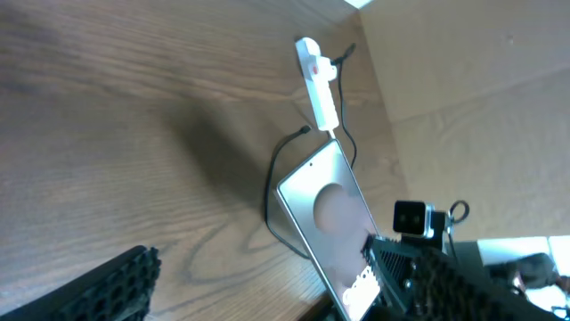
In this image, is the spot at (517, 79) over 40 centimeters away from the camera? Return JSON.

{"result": true}

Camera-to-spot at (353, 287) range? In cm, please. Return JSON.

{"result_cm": 26}

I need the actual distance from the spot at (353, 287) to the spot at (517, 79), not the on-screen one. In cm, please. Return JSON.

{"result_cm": 80}

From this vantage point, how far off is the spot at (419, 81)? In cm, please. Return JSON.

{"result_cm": 90}

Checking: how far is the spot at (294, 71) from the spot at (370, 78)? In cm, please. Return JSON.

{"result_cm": 42}

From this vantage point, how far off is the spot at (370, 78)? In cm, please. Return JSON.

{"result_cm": 94}

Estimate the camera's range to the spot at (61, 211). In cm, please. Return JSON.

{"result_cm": 27}

